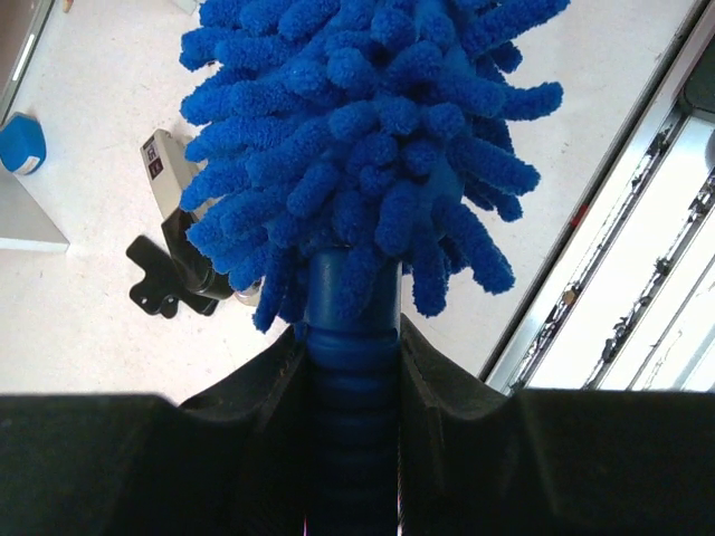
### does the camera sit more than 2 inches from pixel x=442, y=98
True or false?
true

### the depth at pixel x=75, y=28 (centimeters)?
42.2

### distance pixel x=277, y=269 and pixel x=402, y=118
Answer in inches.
1.9

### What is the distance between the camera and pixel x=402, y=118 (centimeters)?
9.5

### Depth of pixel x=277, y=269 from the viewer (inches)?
4.5

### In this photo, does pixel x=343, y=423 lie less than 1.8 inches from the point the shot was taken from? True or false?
false

